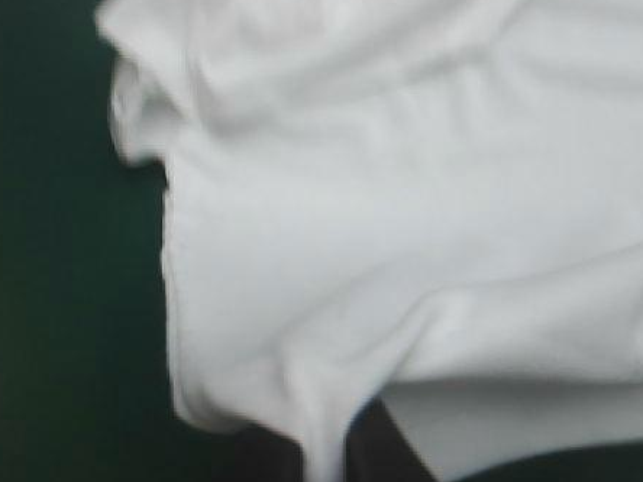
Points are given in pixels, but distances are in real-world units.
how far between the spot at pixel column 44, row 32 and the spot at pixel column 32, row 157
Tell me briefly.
Around 3.9 inches.
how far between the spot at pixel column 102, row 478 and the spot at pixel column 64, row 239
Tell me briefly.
Around 5.7 inches.
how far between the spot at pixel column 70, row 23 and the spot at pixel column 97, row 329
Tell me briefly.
Around 8.9 inches.
